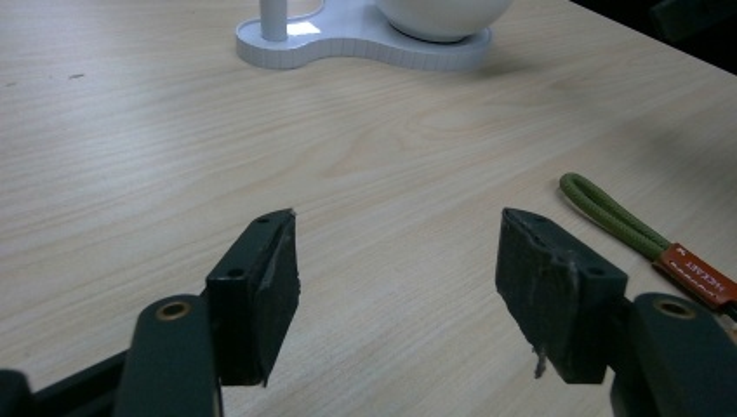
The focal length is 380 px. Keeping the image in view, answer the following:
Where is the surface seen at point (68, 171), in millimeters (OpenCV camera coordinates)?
(-147, -18, 183)

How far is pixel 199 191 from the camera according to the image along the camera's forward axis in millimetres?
187

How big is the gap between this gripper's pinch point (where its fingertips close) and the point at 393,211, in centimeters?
8.7

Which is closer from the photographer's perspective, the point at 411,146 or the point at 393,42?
the point at 411,146

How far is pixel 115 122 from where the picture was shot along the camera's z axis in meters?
0.213

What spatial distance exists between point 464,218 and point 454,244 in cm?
2.1

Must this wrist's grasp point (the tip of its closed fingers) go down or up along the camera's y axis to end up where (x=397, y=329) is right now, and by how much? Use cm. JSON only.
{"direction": "down", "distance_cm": 4.2}

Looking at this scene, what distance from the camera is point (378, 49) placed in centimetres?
30.9

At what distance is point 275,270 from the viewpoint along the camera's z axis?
8.0cm

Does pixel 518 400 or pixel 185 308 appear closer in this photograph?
pixel 185 308

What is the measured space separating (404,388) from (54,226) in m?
0.161

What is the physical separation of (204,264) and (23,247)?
2.80 inches

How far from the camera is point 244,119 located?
0.768ft

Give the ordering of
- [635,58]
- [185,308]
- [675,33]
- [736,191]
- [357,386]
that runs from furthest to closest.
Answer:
1. [635,58]
2. [736,191]
3. [675,33]
4. [357,386]
5. [185,308]

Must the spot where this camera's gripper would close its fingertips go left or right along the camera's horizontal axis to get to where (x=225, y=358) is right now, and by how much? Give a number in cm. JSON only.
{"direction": "left", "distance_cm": 3.6}

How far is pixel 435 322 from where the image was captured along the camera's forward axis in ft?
0.519

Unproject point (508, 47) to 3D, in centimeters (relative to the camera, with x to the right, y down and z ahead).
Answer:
(14.4, -16.5, 38.5)

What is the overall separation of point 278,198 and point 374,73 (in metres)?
0.157

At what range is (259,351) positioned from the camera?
0.070 meters

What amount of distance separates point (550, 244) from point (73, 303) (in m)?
0.163

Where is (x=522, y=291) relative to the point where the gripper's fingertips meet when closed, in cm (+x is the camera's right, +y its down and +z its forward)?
(2.7, 1.2, -2.5)

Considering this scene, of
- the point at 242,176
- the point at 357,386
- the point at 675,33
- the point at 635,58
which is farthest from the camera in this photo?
the point at 635,58

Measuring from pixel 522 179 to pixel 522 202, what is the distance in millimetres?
22

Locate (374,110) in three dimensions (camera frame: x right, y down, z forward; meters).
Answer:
(0.004, -0.069, 0.264)

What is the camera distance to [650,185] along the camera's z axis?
25.7 cm

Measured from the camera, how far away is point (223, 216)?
0.179 metres

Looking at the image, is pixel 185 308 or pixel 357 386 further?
pixel 357 386
